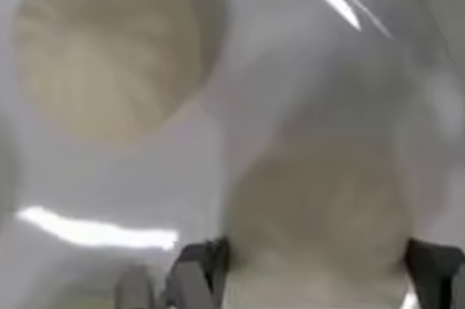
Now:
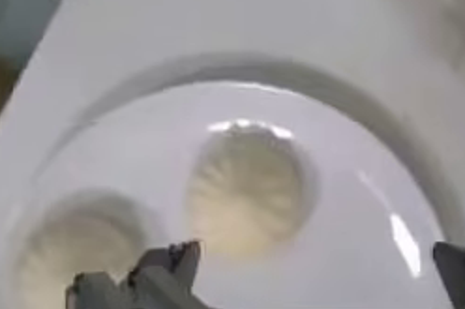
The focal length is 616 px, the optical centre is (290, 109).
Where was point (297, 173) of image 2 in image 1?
out of view
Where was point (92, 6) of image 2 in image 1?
out of view
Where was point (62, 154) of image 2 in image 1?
out of view
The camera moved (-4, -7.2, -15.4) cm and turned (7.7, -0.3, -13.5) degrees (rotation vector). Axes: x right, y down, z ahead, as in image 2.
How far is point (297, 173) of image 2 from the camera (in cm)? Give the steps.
Same point in image 1: out of view, so can't triangulate
Estimated depth ≈ 42.5 cm
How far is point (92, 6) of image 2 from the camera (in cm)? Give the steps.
Same point in image 1: out of view, so can't triangulate
Estimated depth ≈ 45.1 cm
